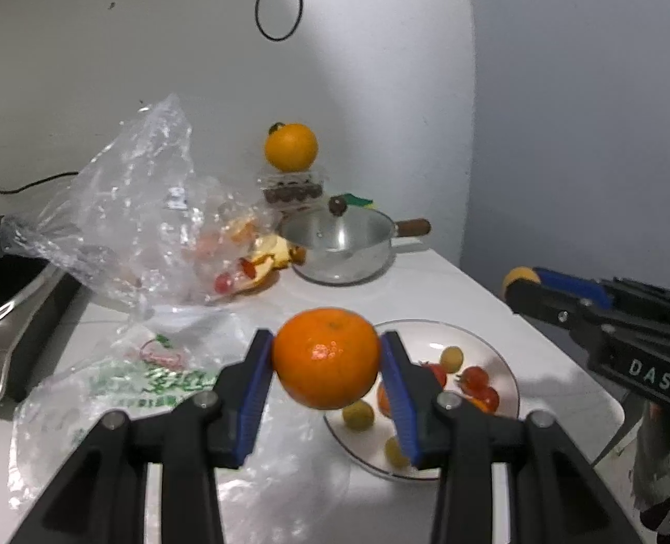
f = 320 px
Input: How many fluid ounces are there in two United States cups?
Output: Two United States cups contain 16 fluid ounces.
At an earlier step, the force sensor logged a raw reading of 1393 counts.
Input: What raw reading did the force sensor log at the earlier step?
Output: 1393 counts
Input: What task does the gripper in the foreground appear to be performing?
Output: Picking up and moving an orange fruit
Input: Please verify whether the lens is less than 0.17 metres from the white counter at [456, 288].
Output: No
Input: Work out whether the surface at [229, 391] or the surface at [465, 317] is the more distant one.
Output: The surface at [465, 317]
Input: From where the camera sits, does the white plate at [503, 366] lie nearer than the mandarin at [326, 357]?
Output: No
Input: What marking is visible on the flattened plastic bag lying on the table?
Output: The bag bears green printed writing with a red design above it.
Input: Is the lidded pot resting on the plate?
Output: No, it is not.
